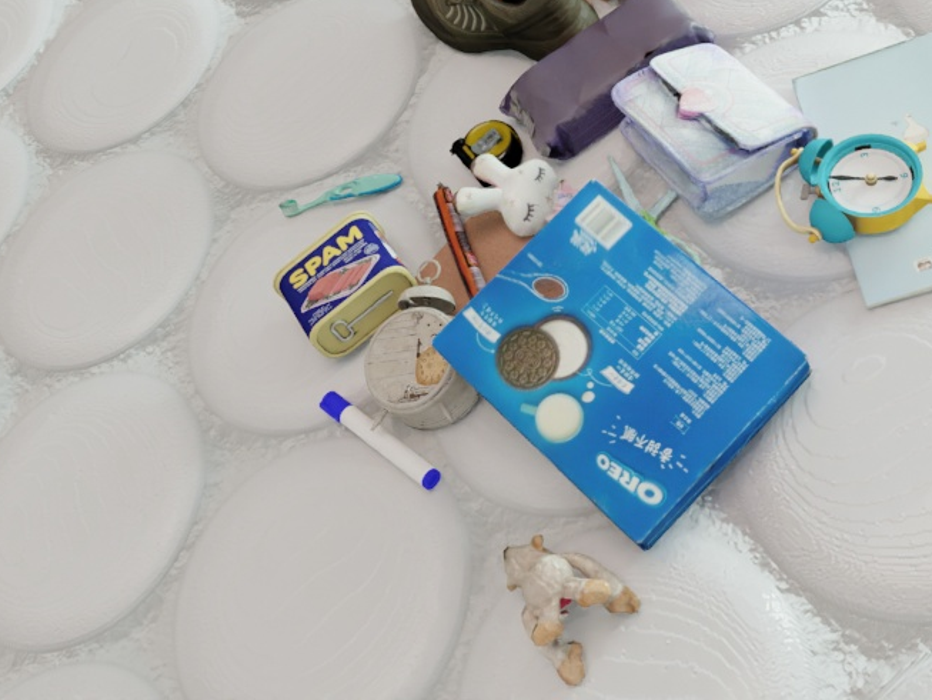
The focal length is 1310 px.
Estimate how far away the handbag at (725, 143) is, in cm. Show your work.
Endpoints: (641, 68), (769, 188)
Physical span: about 15.7 cm
Span in the image = sqrt((769 - 641)^2 + (188 - 68)^2) = 175 px
Distance = focal length * physical span / span in the image = 1310 * 15.7 / 175 = 117.5 cm
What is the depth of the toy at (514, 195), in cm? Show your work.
Endpoints: (454, 199), (561, 200)
Physical span: about 9.8 cm
Span in the image = sqrt((561 - 454)^2 + (200 - 199)^2) = 107 px
Distance = focal length * physical span / span in the image = 1310 * 9.8 / 107 = 120.0 cm
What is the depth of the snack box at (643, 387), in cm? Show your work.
Endpoints: (513, 257), (732, 460)
Physical span: about 23.9 cm
Span in the image = sqrt((732 - 513)^2 + (460 - 257)^2) = 299 px
Distance = focal length * physical span / span in the image = 1310 * 23.9 / 299 = 104.7 cm
